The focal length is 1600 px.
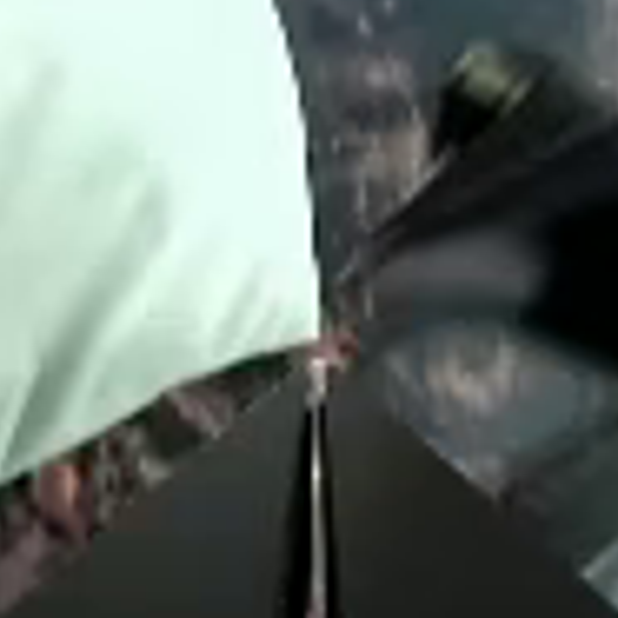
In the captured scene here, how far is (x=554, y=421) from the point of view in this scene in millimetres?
811

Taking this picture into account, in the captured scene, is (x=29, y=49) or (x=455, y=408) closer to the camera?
(x=29, y=49)

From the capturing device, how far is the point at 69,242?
0.525 m

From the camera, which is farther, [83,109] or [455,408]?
[455,408]

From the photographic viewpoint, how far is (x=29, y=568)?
531mm

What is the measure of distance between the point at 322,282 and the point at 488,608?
0.552 m

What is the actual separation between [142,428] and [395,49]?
0.805ft

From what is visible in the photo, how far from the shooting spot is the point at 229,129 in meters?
0.587

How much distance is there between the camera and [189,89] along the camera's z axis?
570 millimetres

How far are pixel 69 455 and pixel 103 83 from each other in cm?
12.7

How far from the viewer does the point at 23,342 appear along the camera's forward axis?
512 mm

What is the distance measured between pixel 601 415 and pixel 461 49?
0.213m

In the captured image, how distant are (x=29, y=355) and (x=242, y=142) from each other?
0.128m

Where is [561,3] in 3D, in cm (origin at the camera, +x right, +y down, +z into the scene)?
(13.6, -16.4, 84.8)

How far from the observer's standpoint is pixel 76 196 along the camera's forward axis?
52.7 centimetres

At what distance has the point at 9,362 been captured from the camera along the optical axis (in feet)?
1.665

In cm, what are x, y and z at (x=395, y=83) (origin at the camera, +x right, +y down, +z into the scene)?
(4.0, -10.4, 72.8)

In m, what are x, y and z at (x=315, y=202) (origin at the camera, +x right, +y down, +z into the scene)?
(0.003, -0.045, 0.675)

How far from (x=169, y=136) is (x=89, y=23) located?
51 millimetres

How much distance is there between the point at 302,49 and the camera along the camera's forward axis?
678 mm
